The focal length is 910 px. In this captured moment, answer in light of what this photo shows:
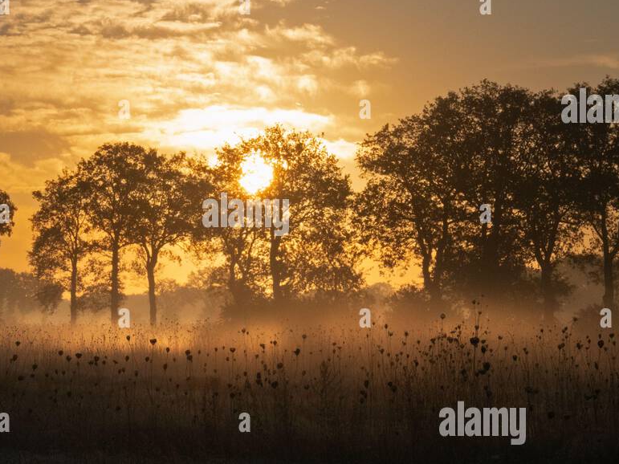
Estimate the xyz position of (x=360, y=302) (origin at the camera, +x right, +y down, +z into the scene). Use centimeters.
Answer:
(262, 366, 4764)

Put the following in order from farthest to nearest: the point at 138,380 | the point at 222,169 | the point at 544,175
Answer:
the point at 222,169 → the point at 544,175 → the point at 138,380

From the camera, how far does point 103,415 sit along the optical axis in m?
14.0

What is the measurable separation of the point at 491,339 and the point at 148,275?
4154cm

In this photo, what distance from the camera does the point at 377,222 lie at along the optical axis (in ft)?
147

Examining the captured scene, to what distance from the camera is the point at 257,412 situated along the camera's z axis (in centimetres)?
1394

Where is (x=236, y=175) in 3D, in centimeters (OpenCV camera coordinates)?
(-436, -337, 5410)

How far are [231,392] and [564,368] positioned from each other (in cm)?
581

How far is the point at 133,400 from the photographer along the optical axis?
589 inches

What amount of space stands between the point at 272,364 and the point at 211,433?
4.92 meters

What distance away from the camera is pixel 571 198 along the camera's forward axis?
133 feet

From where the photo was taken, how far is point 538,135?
42506 mm

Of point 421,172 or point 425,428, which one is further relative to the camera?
point 421,172

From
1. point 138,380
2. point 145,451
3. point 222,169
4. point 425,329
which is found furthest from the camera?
point 222,169

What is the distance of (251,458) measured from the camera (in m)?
12.5

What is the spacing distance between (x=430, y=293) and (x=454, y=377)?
27.9m

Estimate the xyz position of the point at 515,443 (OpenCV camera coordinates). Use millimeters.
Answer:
(2792, 2885, 12565)

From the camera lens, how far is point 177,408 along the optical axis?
14391 millimetres

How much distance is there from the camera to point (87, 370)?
1769 cm

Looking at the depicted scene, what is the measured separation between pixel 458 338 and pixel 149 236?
143 ft

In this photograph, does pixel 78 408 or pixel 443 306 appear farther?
pixel 443 306

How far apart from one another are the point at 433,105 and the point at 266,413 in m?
33.0
